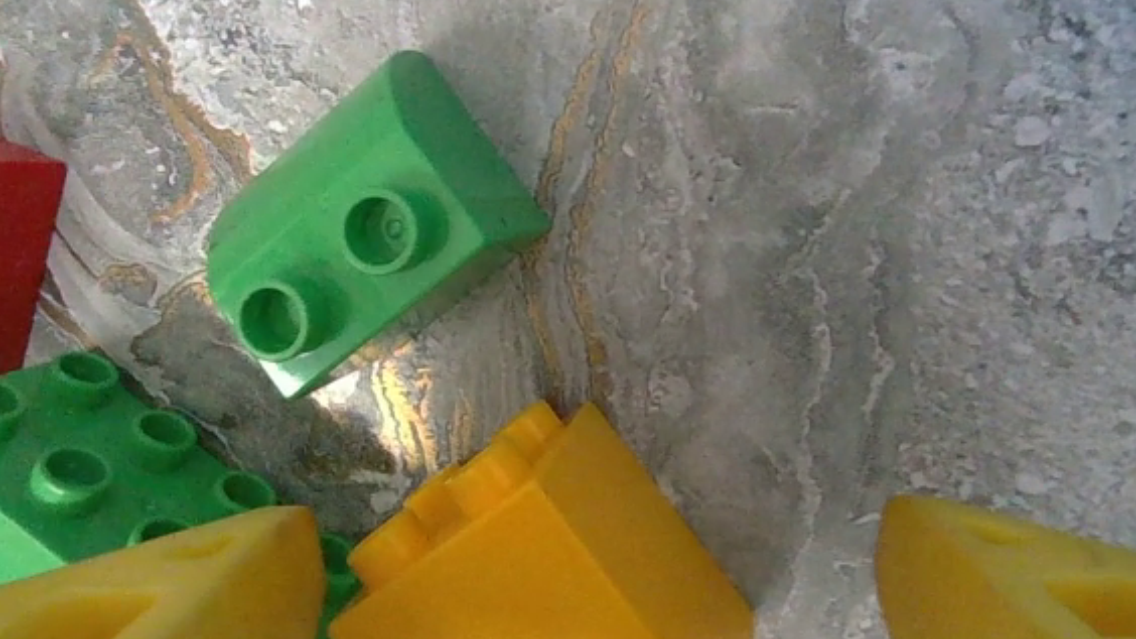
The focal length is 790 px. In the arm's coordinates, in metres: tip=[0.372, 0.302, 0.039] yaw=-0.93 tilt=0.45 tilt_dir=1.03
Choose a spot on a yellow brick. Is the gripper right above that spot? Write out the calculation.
Yellow brick: pixel (548, 625)
Going straight down, the gripper lands at: (599, 540)
Gap right in the image ≈ -0.004 m
Gap up in the image ≈ -0.005 m
Image right, in the arm's axes = (cos(yaw), sin(yaw)) = (cos(-0.93), sin(-0.93)) = (0.598, -0.802)
Image up, in the arm's axes = (-sin(yaw), cos(yaw)) = (0.802, 0.598)
Move = gap right × image right + gap up × image up = -0.004 × (0.598, -0.802) + (-0.005) × (0.802, 0.598) = (-0.006, 0.000) m
New position = tip + move = (0.372, 0.302) + (-0.006, 0.000) = (0.366, 0.302) m
Length of the move = √((-0.006)² + 0.000²) = 0.006 m
Lined up (within 0.02 m)? 0.006 < 0.02, so yes
